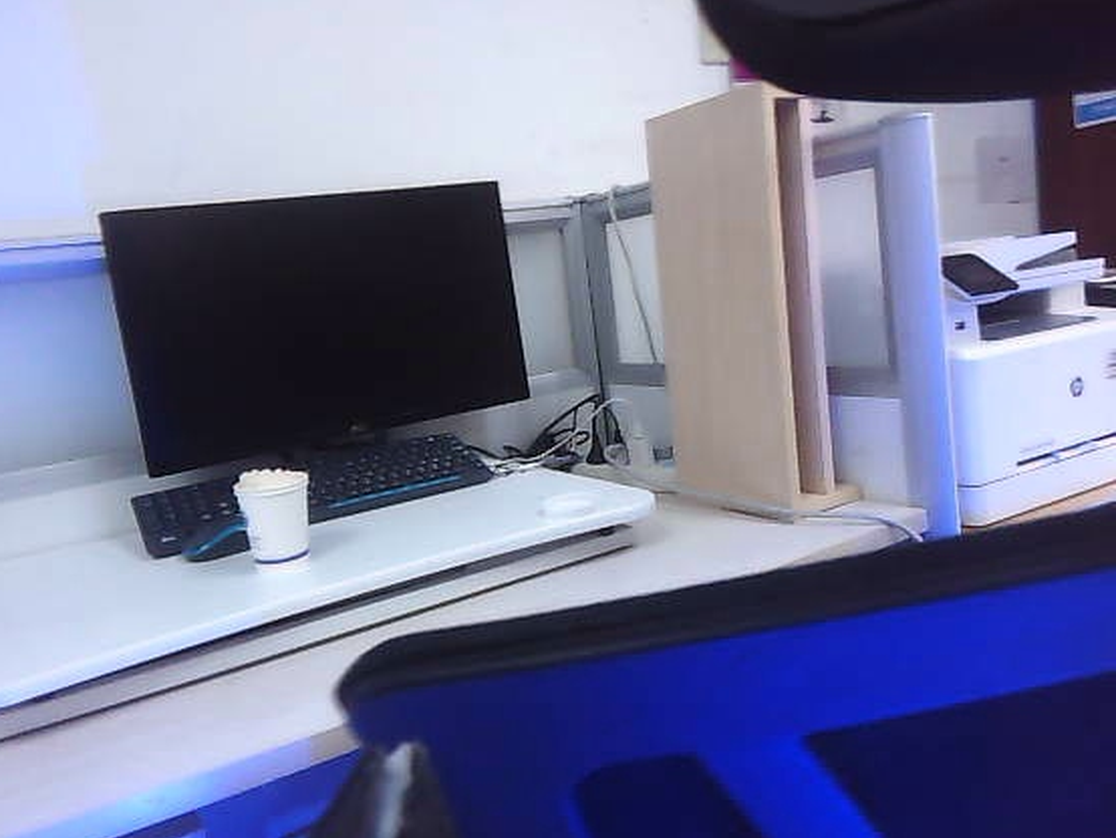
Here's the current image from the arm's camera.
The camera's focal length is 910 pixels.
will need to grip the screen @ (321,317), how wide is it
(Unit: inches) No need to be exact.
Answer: 12 in.
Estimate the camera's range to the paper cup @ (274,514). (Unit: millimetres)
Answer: 905 mm.
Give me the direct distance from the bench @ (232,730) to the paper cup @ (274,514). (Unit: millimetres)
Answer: 256 mm.
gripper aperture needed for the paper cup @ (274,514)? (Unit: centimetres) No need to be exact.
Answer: 6 cm.
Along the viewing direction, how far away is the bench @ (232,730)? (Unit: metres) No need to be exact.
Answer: 0.69 m.
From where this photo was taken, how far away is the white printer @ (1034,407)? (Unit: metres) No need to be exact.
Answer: 1.07 m.
